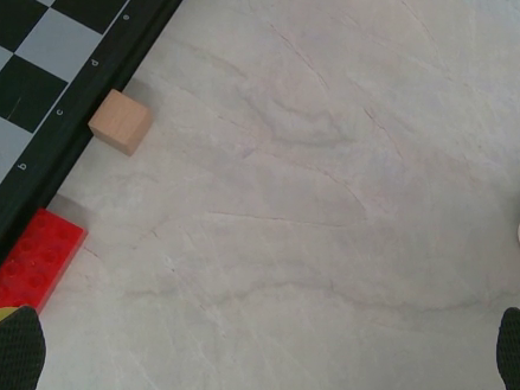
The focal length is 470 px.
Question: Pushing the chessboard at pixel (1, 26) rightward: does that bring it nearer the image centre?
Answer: Yes.

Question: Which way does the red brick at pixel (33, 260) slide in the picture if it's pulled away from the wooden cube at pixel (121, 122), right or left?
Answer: Left.

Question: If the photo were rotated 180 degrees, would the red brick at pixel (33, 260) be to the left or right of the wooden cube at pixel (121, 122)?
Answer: Right.

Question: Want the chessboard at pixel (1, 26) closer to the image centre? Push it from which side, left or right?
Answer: Left.

